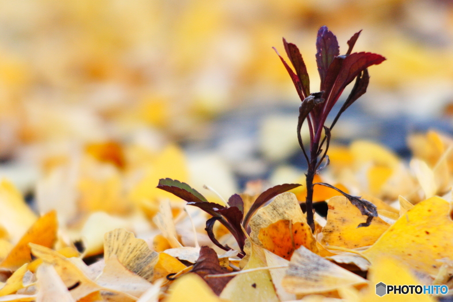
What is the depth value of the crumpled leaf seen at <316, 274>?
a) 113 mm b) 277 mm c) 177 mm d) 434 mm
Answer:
d)
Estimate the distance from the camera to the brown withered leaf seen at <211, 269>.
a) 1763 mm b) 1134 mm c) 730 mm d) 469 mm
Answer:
d)
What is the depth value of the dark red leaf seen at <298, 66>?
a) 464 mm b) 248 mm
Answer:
a)
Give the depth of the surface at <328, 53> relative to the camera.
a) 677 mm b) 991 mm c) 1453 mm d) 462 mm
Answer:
d)
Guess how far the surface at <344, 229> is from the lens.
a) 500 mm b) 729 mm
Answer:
a)
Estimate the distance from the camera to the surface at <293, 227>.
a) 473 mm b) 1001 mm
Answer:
a)
